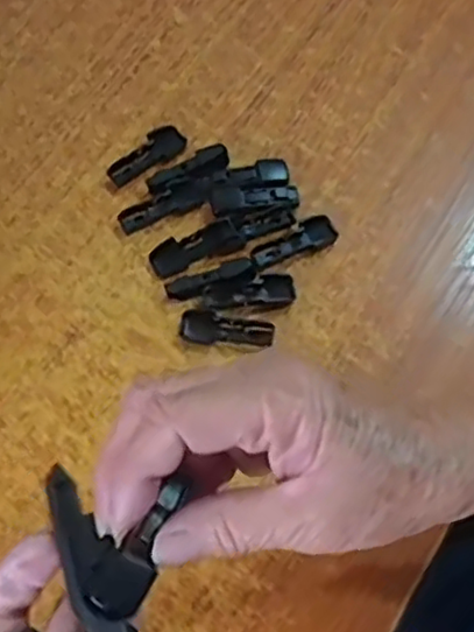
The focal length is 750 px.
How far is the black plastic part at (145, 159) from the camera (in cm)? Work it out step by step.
Edges: (108, 178), (181, 133)
Real size ≈ 5.2 cm
Size in pixels = √((181 - 108)² + (178 - 133)²) = 86 px
Distance from the camera = focal length · real size / size in pixels = 750 · 5.2 / 86 = 45.3 cm
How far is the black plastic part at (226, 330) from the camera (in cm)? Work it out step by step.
Edges: (179, 324), (274, 336)
Real size ≈ 5.4 cm
Size in pixels = √((274 - 179)² + (336 - 324)²) = 96 px
Distance from the camera = focal length · real size / size in pixels = 750 · 5.4 / 96 = 42.2 cm
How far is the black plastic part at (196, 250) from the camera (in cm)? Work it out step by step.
Edges: (148, 260), (244, 222)
Real size ≈ 5.9 cm
Size in pixels = √((244 - 148)² + (260 - 222)²) = 103 px
Distance from the camera = focal length · real size / size in pixels = 750 · 5.9 / 103 = 43.0 cm
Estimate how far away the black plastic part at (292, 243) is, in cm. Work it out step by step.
Edges: (255, 264), (333, 225)
Real size ≈ 5.1 cm
Size in pixels = √((333 - 255)² + (264 - 225)²) = 87 px
Distance from the camera = focal length · real size / size in pixels = 750 · 5.1 / 87 = 44.0 cm
